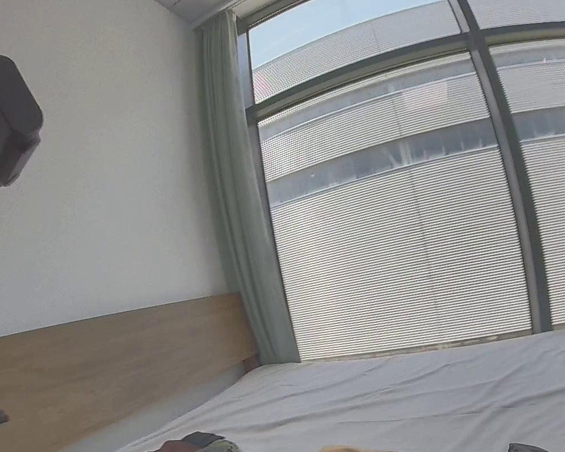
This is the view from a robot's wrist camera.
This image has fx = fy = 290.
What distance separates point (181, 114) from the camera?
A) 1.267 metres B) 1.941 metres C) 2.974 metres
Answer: B)
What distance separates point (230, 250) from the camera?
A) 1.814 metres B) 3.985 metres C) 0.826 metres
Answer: A)
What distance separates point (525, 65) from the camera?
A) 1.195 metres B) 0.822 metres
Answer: A)
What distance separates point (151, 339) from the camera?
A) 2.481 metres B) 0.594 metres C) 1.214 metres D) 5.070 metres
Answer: C)
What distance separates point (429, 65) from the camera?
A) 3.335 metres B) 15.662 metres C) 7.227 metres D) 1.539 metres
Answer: D)
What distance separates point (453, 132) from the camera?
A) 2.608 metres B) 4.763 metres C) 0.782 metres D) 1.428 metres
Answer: D)
